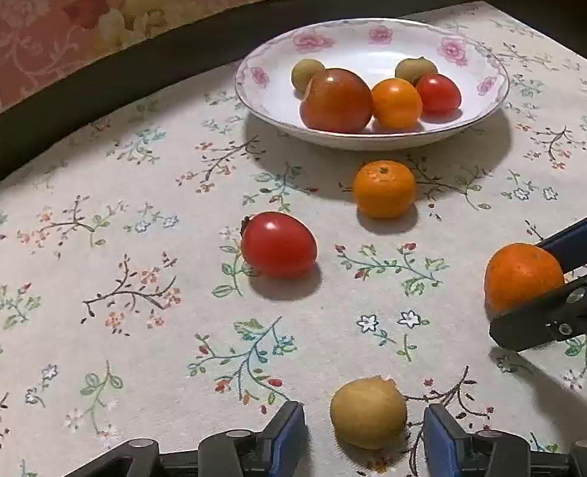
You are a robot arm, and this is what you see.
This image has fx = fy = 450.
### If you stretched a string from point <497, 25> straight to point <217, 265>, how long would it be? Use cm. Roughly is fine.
39

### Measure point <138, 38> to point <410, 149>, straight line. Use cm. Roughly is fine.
23

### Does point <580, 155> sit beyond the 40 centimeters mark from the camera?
no

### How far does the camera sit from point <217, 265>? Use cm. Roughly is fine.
23

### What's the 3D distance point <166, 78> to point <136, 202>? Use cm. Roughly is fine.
15

